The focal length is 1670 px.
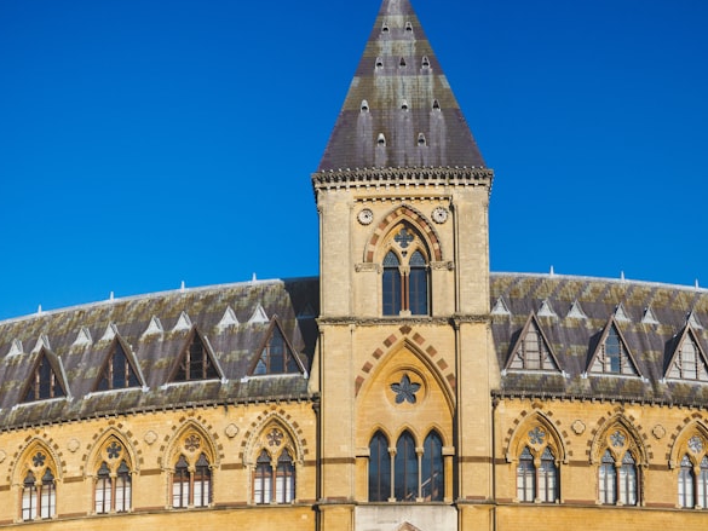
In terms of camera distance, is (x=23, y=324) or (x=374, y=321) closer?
(x=374, y=321)

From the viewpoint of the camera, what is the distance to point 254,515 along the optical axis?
218 feet

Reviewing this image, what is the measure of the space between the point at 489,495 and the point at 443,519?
78.4 inches

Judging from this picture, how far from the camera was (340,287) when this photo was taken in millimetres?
64969

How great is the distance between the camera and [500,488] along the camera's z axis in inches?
2545

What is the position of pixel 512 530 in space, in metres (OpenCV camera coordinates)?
(6.15, 10.29, 64.35)

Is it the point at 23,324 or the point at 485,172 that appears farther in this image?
the point at 23,324

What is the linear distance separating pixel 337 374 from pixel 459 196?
8.49 m

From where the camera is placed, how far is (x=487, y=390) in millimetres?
63522

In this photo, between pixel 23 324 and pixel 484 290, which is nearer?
pixel 484 290

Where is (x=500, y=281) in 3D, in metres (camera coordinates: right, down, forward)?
(6.19, 0.66, 70.24)

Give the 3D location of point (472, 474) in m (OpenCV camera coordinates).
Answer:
(4.50, 7.94, 62.94)

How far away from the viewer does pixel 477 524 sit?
205 feet

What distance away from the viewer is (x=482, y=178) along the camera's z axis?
65291 millimetres

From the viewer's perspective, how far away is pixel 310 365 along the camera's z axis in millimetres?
67060

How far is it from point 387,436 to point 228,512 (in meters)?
7.85

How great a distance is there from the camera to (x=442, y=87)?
68.1 m

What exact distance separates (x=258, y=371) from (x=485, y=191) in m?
12.0

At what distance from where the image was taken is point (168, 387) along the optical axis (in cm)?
7001

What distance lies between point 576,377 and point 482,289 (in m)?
5.98

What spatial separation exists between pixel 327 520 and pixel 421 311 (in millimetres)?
8895
